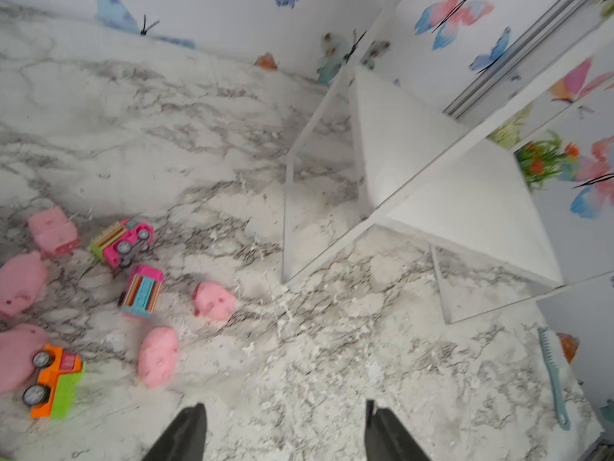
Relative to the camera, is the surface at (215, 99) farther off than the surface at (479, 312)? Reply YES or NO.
NO
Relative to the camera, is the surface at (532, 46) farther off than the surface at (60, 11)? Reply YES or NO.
YES
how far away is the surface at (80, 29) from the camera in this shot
~38.9 centimeters
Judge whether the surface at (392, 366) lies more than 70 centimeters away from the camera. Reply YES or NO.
NO
